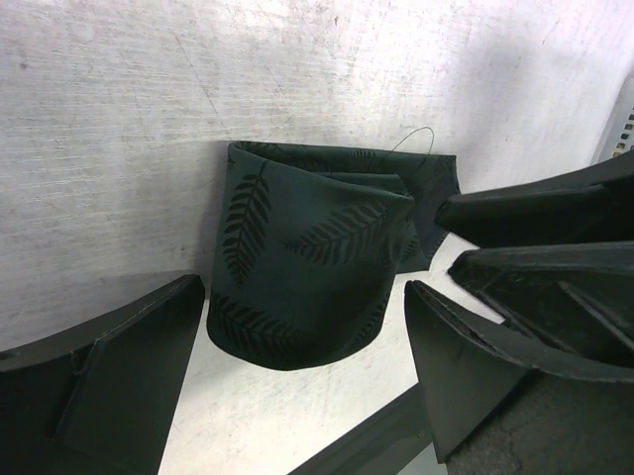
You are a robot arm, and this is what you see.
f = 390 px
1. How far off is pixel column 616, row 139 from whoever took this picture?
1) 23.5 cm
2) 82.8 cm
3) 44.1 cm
3
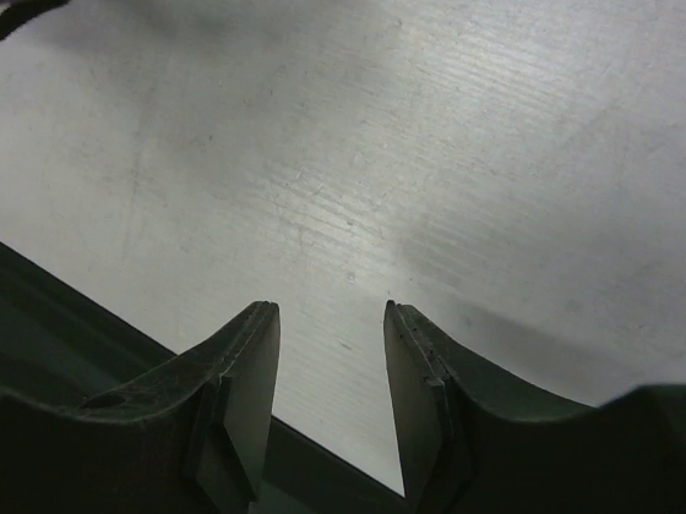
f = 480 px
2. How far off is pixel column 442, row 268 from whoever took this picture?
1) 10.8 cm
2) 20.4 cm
2
